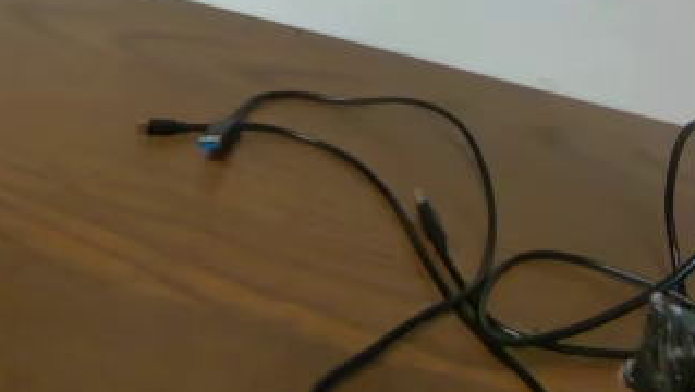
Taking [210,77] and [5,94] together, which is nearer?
[5,94]

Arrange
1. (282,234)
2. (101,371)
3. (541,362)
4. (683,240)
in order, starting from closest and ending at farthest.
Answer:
(101,371) < (541,362) < (282,234) < (683,240)

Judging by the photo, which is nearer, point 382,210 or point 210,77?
point 382,210

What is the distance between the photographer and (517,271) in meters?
0.402

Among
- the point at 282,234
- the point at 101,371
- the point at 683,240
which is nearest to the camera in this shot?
the point at 101,371

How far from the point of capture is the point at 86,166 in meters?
0.387

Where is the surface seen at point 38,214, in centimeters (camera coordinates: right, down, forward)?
(-15.8, 1.0, 34.8)

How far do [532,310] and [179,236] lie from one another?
18.5cm

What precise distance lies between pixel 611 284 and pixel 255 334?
20.6cm

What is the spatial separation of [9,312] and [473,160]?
1.000 feet

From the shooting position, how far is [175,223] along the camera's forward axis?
0.367m

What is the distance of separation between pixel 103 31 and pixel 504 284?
1.118 ft

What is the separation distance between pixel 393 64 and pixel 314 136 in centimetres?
13.9

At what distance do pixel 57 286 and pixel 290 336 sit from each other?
0.357 feet

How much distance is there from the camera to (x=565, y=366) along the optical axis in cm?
35.4

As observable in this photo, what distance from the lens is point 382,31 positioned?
566mm

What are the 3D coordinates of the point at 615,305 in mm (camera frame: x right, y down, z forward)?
(140, 57, 397)

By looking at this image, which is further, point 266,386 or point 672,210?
point 672,210

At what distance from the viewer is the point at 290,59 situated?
0.542 m

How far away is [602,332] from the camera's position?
1.244 feet

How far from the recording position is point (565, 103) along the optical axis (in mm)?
582

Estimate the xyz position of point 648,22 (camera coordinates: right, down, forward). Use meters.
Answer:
(0.217, -0.127, 0.530)

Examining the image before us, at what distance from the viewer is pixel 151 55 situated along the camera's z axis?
0.503m
